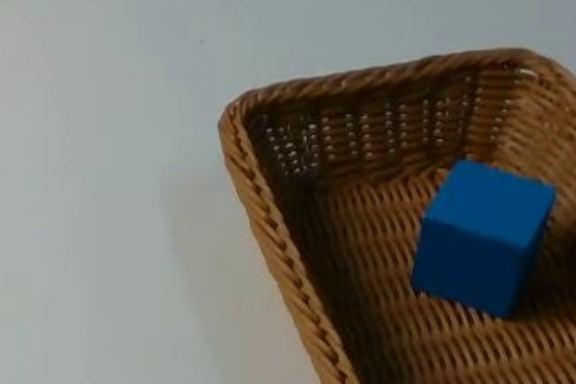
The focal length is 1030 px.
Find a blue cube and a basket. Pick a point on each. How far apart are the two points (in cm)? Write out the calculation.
Blue cube: at (480, 236), depth ~ 49.5 cm
Basket: at (489, 317), depth ~ 52.9 cm
Offset across the image ~ 4.1 cm
Depth offset = 52.9 - 49.5 = 3.4 cm
Distance = sqrt(offset across the image**2 + depth offset**2) = sqrt(4.1**2 + 3.4**2) = 5.3 cm
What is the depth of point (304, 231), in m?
0.58
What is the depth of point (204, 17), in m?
0.75
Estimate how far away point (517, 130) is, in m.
0.60
